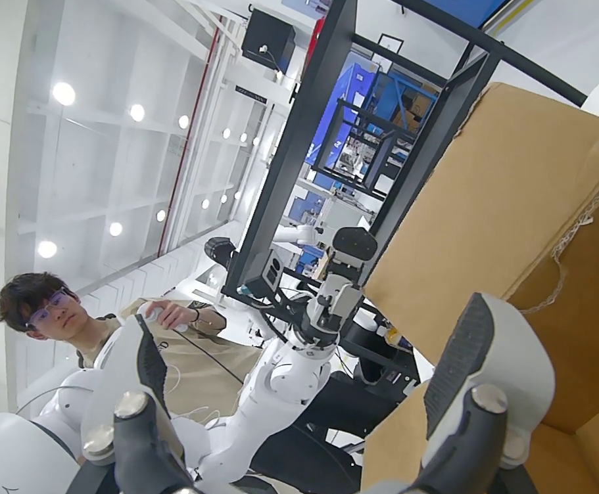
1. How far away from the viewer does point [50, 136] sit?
3.73 m
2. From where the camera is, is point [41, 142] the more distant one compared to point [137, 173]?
No
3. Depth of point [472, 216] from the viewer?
0.26 m
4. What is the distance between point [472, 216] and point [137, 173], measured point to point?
5.78 m
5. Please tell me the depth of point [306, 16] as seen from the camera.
3.30 m
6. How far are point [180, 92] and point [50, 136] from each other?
2.24 m
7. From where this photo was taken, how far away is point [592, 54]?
1.55 m
